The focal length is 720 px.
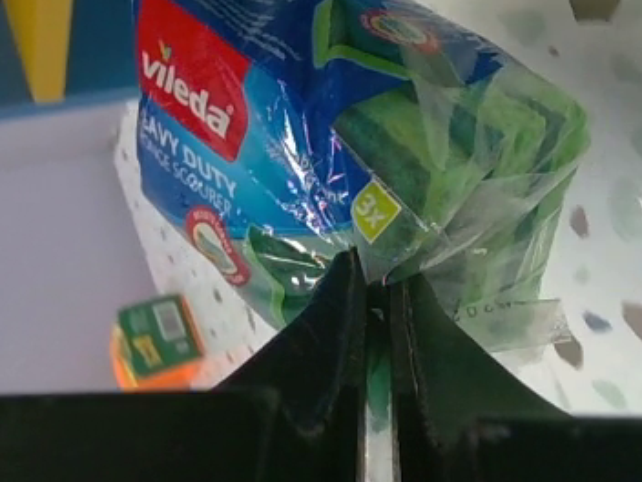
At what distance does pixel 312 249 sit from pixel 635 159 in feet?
0.412

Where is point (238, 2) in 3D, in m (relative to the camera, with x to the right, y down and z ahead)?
(-0.019, -0.054, 0.161)

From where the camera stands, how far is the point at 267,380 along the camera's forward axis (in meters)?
0.086

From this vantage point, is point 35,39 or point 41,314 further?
point 41,314

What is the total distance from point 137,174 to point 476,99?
703 millimetres

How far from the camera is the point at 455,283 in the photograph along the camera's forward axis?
0.147m

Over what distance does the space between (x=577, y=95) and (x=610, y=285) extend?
6.7cm

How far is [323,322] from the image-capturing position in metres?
0.106

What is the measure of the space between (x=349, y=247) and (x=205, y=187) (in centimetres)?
5.1

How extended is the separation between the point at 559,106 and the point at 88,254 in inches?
31.66

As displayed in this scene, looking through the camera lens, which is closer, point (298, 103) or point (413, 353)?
point (413, 353)

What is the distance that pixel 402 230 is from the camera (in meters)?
0.133

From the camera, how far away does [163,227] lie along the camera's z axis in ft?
2.480

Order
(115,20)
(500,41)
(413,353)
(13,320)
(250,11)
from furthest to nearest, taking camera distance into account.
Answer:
(13,320)
(115,20)
(500,41)
(250,11)
(413,353)

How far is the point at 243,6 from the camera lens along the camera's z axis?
0.160 m

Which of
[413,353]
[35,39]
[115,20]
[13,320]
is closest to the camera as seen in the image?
[413,353]

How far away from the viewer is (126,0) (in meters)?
0.368

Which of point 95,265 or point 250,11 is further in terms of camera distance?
point 95,265

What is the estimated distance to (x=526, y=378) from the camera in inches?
11.77

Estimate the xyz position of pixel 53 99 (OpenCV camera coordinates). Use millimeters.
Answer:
(-122, -65, 335)

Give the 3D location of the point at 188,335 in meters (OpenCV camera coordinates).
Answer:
(-0.131, 0.093, 0.740)

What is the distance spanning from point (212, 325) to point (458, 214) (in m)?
0.569

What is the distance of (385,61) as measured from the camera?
14.1cm
